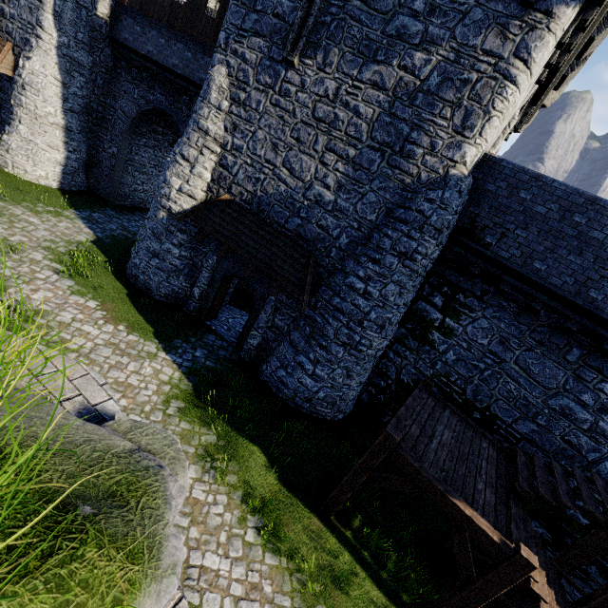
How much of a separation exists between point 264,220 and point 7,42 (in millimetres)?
17639

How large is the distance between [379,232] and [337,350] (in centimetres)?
402

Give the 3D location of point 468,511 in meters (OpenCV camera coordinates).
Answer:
(3.26, 4.10, 6.00)

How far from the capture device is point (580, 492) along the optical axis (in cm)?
699

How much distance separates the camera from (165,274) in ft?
42.7

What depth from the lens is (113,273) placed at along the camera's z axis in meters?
13.2

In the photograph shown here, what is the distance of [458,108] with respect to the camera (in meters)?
8.23

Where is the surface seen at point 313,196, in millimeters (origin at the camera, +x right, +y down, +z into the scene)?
(339, -3666, 10336)

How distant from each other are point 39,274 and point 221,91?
9.36m

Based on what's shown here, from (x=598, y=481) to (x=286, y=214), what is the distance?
1143cm

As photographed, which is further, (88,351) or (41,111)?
(41,111)

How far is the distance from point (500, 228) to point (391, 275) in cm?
366

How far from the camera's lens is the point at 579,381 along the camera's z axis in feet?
29.6

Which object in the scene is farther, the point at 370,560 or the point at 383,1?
the point at 383,1

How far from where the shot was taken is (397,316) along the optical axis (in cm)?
990

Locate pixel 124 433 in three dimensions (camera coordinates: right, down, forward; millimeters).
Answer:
(-1397, 1011, 2371)

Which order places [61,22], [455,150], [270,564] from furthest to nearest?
[61,22] → [455,150] → [270,564]

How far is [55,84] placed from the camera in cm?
1544

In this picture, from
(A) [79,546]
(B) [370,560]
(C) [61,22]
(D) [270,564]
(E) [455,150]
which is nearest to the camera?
(A) [79,546]

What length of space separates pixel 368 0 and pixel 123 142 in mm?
15263

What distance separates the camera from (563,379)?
9219 millimetres

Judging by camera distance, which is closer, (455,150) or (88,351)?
(455,150)

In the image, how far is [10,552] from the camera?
1.25m
